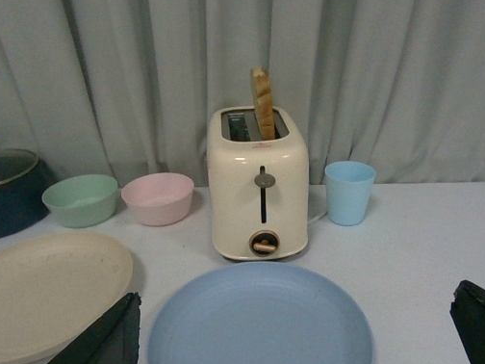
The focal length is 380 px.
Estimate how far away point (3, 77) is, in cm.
59.7
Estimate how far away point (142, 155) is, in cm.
67.5
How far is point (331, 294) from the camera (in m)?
0.44
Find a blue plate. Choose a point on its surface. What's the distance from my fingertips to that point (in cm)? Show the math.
Where the fingertips would meet: pixel (279, 294), depth ≈ 10.0 cm
Blue plate: pixel (259, 350), depth ≈ 39.1 cm
Ahead = object depth - fingertip depth = 39.1 - 10.0 = 29.1 cm
Right of the fingertips ≈ 0.2 cm
Down from the fingertips ≈ 12.2 cm
Distance = √(ahead² + right² + down²) = √(29.1² + 0.2² + 12.2²) = 31.6 cm
